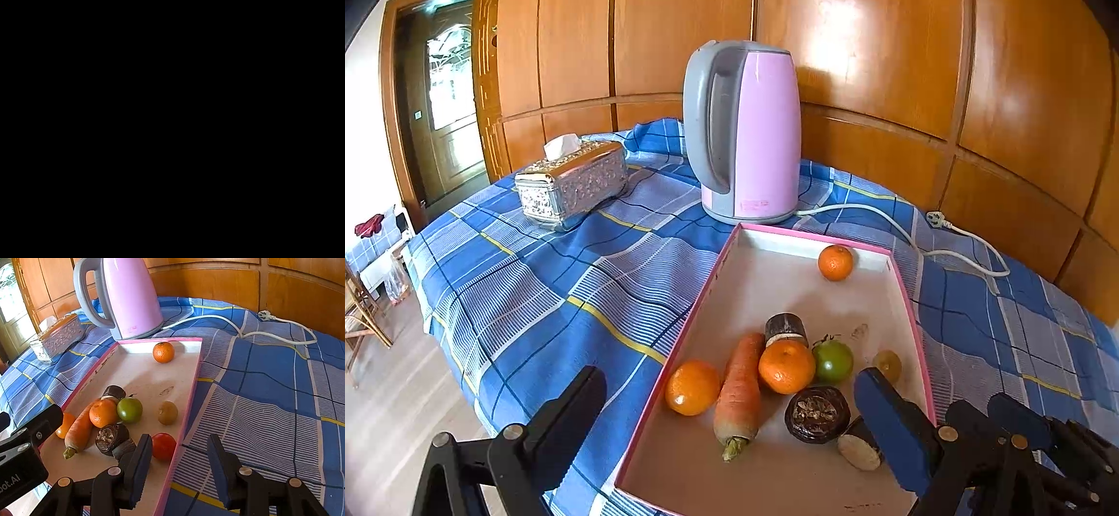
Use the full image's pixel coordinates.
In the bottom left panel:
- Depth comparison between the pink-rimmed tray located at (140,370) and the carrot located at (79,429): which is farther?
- The pink-rimmed tray, by depth.
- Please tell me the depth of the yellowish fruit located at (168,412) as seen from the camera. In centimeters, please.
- About 19.9 centimeters.
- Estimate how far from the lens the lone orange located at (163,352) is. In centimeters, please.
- About 28.8 centimeters.
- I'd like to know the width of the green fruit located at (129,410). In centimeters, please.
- 3.2 centimeters wide.
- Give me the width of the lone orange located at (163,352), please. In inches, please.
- It's about 1.5 inches across.
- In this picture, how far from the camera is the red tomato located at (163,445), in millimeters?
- The camera is 167 millimeters from the red tomato located at (163,445).
